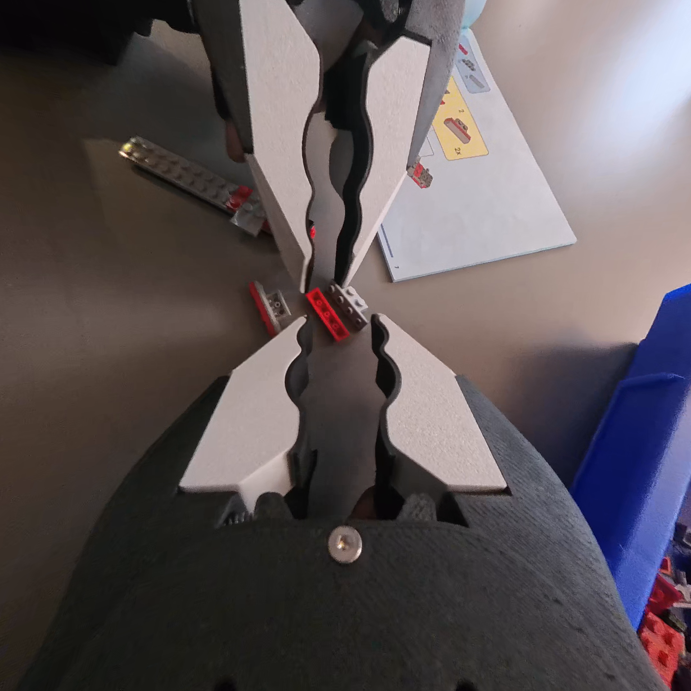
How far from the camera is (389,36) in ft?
0.356

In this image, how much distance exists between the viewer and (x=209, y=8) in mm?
84

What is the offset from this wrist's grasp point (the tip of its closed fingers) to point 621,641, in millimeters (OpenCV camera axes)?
(43, 60, -109)

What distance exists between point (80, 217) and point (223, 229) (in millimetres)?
78

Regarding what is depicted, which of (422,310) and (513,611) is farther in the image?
(422,310)

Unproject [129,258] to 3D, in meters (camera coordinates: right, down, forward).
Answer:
(-0.119, -0.048, 0.160)

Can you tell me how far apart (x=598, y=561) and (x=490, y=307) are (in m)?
0.140

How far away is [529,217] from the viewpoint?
0.191 meters

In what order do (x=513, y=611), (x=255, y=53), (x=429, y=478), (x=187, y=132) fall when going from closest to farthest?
(x=513, y=611) → (x=429, y=478) → (x=255, y=53) → (x=187, y=132)

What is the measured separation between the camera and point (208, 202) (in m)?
0.173

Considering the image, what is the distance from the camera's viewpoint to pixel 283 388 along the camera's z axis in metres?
0.089

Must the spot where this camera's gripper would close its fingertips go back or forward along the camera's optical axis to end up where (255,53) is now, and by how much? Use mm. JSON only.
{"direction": "back", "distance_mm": 60}

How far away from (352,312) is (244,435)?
98 mm

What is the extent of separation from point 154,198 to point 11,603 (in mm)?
200

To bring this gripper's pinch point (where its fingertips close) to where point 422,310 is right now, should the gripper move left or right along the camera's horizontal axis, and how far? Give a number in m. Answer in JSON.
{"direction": "right", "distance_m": 0.046}

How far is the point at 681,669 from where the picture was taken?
123 mm

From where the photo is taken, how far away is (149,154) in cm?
17.1

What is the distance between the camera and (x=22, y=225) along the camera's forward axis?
0.159 m

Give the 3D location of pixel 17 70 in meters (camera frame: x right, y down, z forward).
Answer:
(-0.209, -0.175, 0.185)

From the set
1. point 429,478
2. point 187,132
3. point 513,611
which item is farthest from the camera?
point 187,132

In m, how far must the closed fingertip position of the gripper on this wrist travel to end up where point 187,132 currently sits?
0.160

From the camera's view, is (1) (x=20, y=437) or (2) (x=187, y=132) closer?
(1) (x=20, y=437)

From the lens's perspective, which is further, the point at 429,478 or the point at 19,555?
the point at 19,555

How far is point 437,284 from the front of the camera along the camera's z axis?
17.3 cm

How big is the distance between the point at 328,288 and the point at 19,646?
0.199m

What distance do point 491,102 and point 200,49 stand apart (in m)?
0.211

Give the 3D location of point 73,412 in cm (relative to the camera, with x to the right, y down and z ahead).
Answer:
(-12.9, 3.2, 13.8)
